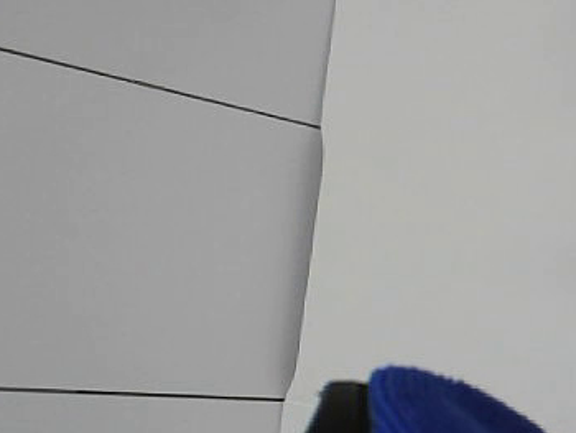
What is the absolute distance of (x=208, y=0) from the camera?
109.7 centimetres

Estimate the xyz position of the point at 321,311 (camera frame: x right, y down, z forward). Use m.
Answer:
(0.047, 0.133, 1.126)

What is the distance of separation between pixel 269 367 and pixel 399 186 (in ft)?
1.099

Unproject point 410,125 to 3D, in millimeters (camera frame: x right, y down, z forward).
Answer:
(151, -112, 989)

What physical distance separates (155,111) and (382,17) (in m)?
0.324

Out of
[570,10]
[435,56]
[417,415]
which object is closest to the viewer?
[417,415]

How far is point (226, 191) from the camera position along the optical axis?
1.117 meters

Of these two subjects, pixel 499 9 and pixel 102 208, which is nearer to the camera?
pixel 499 9

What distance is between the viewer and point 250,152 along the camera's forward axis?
1.129 metres

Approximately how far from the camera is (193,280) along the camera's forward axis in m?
1.102

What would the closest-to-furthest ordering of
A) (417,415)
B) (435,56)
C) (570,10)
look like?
1. (417,415)
2. (570,10)
3. (435,56)

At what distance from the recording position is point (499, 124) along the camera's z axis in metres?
0.839

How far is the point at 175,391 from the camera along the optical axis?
43.03 inches

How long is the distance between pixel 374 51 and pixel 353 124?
0.102 m

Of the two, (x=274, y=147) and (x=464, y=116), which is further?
(x=274, y=147)

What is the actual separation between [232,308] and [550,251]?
50.7 centimetres

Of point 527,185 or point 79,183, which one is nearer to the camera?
point 527,185

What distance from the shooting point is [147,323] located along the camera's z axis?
107.6 centimetres

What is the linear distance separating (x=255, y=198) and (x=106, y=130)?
8.53 inches

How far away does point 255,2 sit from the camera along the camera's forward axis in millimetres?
1123

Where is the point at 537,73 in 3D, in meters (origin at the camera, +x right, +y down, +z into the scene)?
(0.249, -0.144, 0.797)

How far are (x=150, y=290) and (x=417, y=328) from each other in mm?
363

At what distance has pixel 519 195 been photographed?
79.5cm
